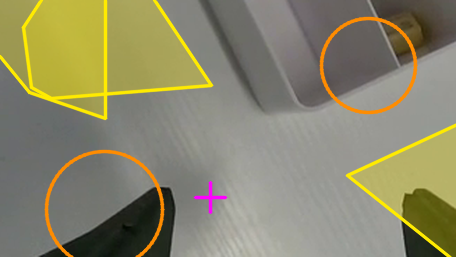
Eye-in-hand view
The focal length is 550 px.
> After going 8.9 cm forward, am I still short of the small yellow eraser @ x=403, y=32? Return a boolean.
True
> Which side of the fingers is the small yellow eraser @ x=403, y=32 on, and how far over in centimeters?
It's 6.3 cm to the right.
